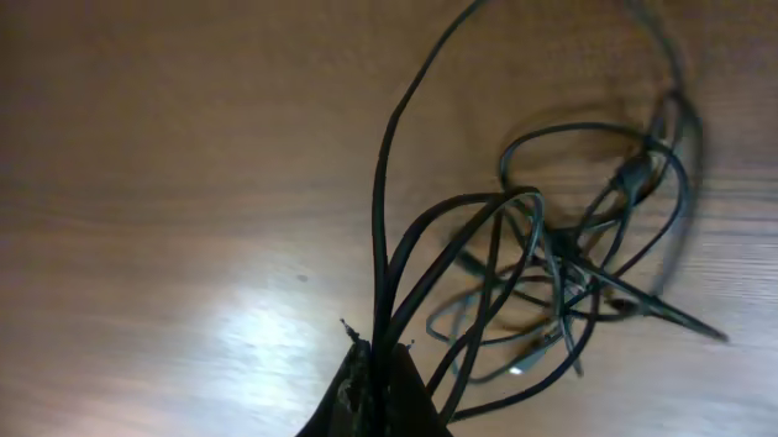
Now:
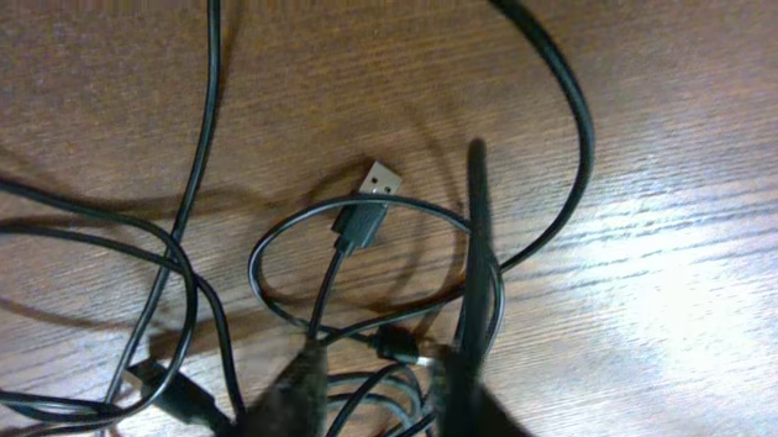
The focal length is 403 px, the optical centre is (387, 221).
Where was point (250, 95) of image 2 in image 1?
[503, 54]
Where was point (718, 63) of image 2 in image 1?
out of view
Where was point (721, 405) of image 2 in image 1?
out of view
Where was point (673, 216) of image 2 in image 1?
out of view
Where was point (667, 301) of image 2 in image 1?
out of view
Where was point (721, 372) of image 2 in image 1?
out of view
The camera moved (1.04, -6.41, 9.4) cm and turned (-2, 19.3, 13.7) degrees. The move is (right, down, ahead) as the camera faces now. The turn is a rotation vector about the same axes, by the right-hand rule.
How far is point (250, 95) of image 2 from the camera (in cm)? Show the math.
In image 1: (503, 54)
Lens distortion: small
With the camera's turn undone = (503, 54) rotated by (2, -19.3, -13.7) degrees = (322, 35)
Shift in x = 322 - 250 = 72 px
Pixels from centre = 322 - 387 = -65 px
Depth = (focal length × move right - pixels from centre × move ahead) / shift = (403 × 1.04 - (-65) × 9.4) / 72 = (419.12 - (-611)) / 72 = 1030.12 / 72 = 14.3 cm
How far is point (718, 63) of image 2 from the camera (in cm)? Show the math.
In image 1: out of view, so can't triangulate
Depth ≈ 14.5 cm
